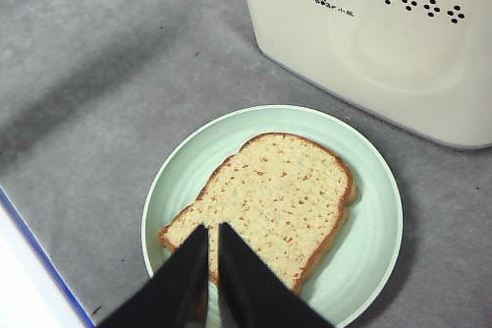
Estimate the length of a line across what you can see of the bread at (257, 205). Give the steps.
Physical size ≈ 11.2 cm
Opposite edges: (213, 174), (325, 254)
Size in the image = √((325 − 213)² + (254 − 174)²) = 138 px
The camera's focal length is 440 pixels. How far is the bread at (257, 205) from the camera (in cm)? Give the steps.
Depth = focal length × physical size / size in the image = 440 × 11.2 / 138 = 35.7 cm
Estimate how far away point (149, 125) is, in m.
0.457
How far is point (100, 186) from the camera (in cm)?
42.9
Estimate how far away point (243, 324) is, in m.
0.080
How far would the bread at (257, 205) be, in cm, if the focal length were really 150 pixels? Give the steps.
Depth = focal length × physical size / size in the image = 150 × 11.2 / 138 = 12.2 cm
